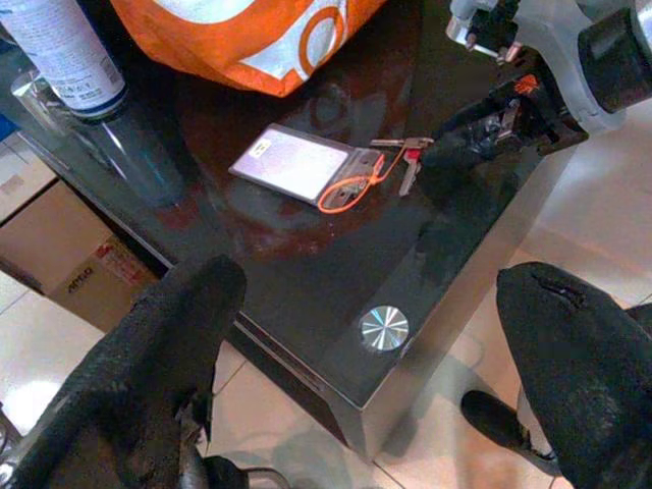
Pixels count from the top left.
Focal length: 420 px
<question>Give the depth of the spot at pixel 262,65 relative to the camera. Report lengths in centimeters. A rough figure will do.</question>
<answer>35 centimetres.</answer>
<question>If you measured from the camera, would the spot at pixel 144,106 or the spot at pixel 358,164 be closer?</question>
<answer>The spot at pixel 358,164.</answer>
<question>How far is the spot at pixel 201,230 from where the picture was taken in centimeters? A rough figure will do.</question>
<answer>33 centimetres.</answer>
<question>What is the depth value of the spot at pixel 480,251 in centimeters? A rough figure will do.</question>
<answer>31 centimetres.</answer>
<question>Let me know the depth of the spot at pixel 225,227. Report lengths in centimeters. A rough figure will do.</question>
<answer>33 centimetres.</answer>
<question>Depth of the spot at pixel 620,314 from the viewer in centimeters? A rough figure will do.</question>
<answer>7 centimetres.</answer>
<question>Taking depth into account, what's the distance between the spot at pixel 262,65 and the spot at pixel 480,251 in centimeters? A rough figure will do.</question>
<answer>24 centimetres.</answer>
